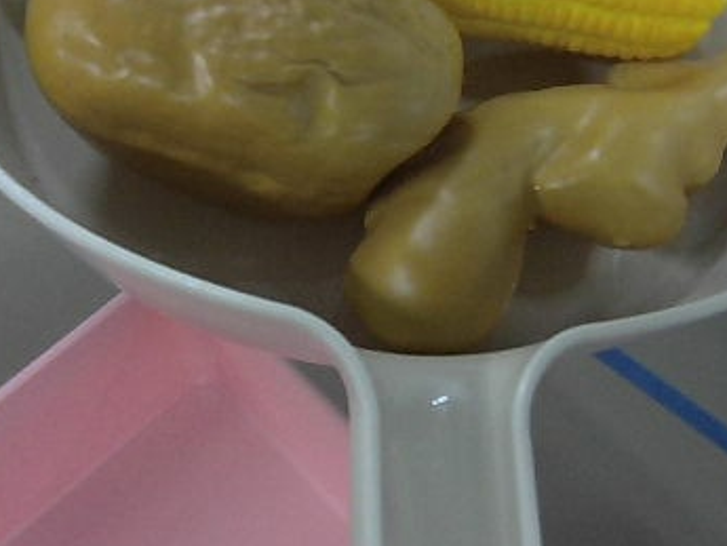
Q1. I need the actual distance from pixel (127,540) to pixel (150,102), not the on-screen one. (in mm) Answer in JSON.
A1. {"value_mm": 259}

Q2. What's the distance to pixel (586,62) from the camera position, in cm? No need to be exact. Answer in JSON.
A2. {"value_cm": 23}

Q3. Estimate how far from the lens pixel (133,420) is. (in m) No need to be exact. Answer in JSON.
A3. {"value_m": 0.39}

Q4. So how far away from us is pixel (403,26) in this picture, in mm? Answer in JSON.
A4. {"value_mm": 186}

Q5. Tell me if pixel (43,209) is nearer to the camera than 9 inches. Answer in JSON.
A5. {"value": true}

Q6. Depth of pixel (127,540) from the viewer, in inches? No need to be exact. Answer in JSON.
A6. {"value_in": 15}

